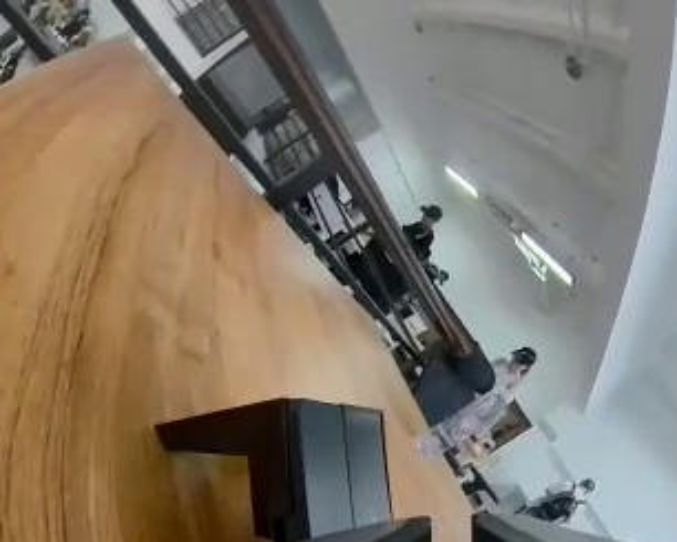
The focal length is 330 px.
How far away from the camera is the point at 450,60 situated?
467.1cm

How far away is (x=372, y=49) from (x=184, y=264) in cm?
598.0

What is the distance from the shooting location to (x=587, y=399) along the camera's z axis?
2727 millimetres

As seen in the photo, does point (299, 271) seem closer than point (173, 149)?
No

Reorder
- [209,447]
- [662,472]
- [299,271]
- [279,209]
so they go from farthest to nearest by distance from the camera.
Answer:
[662,472] > [279,209] > [299,271] > [209,447]

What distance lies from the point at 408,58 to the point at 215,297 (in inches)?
242.24

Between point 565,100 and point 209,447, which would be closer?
point 209,447

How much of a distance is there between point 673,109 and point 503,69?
3.373 metres

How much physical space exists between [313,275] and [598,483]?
4.313m

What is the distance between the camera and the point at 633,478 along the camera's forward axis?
237.7 cm

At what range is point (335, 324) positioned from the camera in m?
0.697

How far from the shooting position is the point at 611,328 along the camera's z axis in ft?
5.894

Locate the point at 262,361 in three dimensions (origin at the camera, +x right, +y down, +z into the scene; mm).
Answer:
(-83, 92, 356)

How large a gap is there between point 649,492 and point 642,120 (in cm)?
418.7

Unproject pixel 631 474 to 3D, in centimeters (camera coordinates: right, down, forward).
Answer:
(336.9, 233.7, 242.2)

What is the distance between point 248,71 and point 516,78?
161.90 inches

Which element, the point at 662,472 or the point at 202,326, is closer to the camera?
the point at 202,326

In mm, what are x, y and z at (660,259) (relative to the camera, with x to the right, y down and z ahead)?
(1873, -186, 1431)

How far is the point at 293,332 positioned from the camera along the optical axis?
475mm

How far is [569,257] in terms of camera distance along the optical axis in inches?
142.64

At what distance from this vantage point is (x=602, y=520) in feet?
7.591

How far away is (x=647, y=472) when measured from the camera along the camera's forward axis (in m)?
2.323

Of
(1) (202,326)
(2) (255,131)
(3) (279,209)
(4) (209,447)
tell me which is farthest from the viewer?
(2) (255,131)
